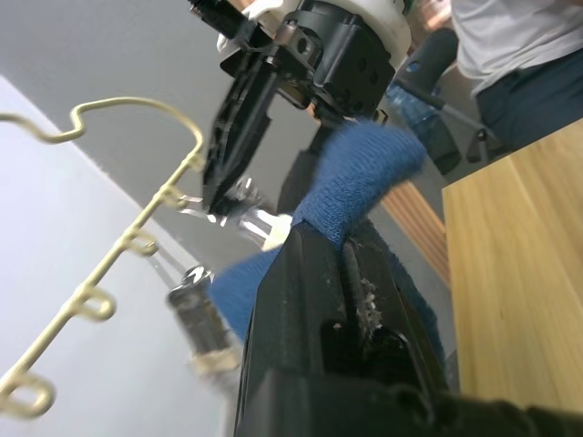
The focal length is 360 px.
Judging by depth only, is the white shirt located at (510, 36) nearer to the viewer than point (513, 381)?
No.
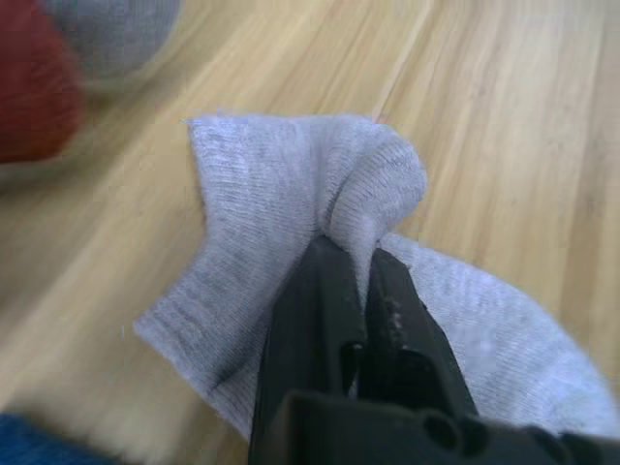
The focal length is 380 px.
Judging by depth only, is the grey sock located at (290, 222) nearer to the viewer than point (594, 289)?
Yes.
